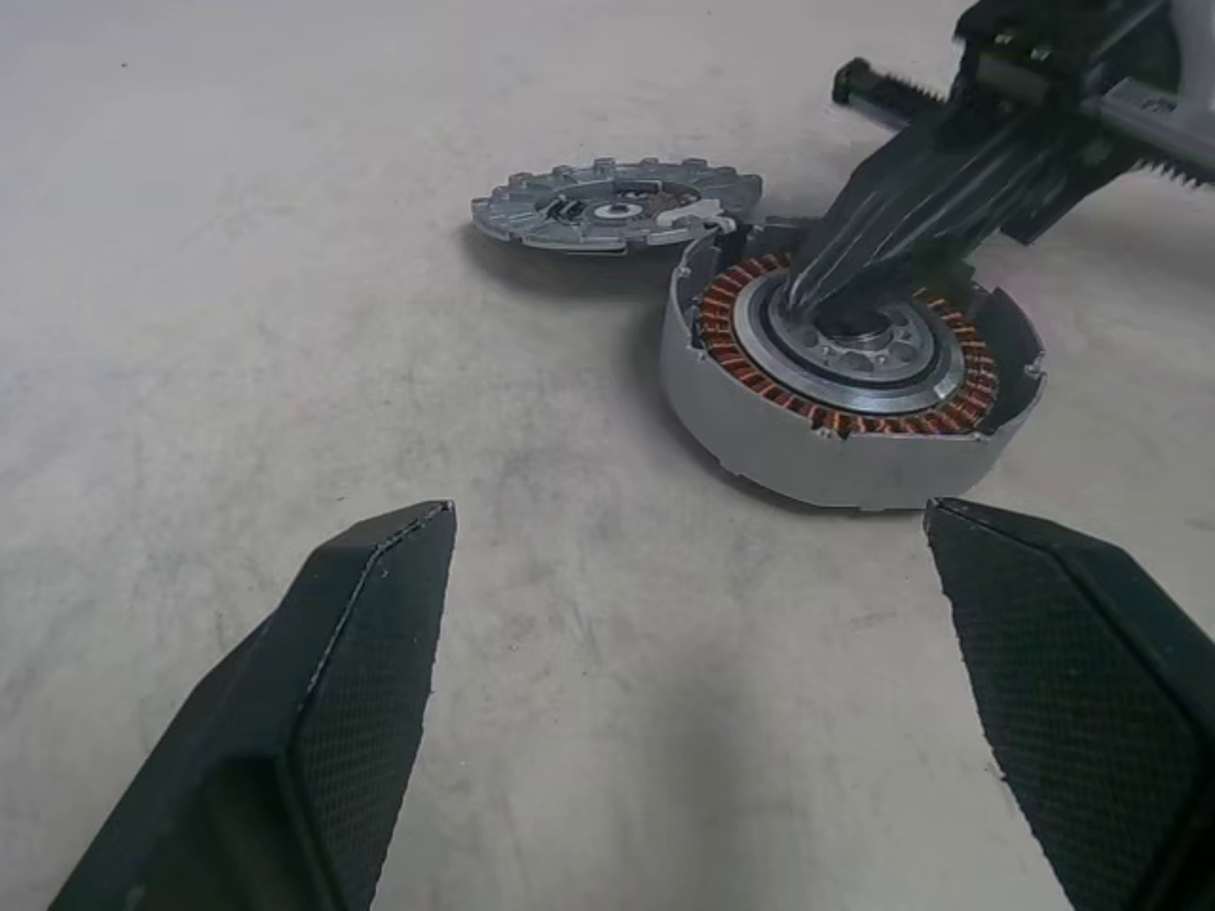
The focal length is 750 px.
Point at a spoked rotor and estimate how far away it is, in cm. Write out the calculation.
Pixel: (587, 200)
Endpoints: (471, 206), (756, 206)
Size in pixels = 756 - 471 = 285 px
Real size ≈ 7.7 cm
Distance from the camera = focal length × real size / size in pixels = 750 × 7.7 / 285 = 20.3 cm
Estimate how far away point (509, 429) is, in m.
0.168
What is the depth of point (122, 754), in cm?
11.5
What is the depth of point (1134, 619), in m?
0.066
